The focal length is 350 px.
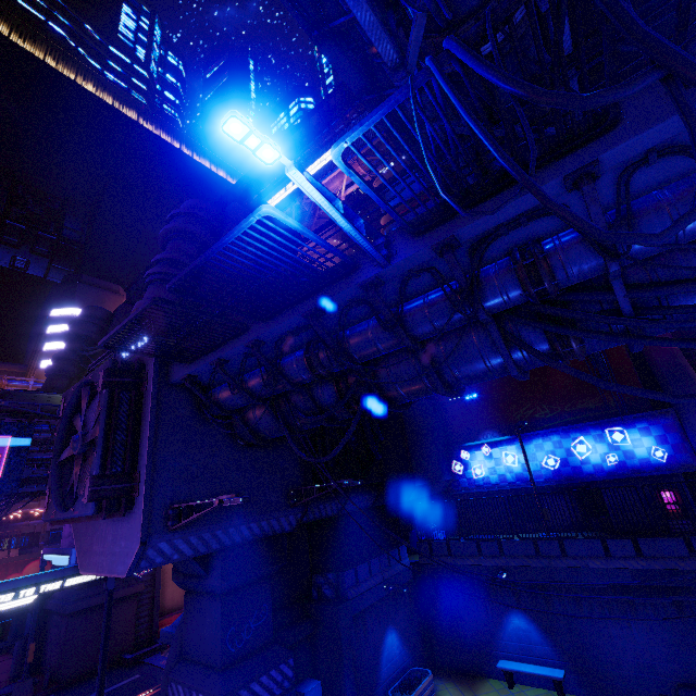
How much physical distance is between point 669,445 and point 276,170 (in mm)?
44057

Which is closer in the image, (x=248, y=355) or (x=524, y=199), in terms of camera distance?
(x=524, y=199)

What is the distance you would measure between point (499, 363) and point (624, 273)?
2.51m

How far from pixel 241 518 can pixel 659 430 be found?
20.6 metres

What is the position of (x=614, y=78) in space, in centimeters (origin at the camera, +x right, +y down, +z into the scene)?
(293, -295, 381)

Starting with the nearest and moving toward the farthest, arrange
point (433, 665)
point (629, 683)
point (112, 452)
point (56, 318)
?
1. point (112, 452)
2. point (629, 683)
3. point (433, 665)
4. point (56, 318)

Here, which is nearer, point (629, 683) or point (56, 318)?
point (629, 683)

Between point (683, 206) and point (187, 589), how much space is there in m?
15.8

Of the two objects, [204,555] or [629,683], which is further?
[629,683]

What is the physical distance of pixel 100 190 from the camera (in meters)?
72.1

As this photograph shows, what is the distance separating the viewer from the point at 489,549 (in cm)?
1594

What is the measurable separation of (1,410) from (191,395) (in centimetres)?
1975

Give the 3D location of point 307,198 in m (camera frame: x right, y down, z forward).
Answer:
(-4.78, -17.54, 40.81)

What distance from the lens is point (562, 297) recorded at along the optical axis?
19.8 feet

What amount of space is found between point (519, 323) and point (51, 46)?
10762 centimetres

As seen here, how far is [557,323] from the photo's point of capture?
6.29 meters

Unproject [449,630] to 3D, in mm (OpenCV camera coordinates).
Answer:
(4743, 13165, 16234)

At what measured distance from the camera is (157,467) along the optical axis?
9508 millimetres

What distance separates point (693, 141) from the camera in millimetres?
2102

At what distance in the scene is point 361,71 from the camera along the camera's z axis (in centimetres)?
909

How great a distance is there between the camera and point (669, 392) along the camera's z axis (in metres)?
18.3

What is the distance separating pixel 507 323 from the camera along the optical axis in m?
6.73

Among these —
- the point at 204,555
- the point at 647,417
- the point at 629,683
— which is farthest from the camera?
the point at 647,417
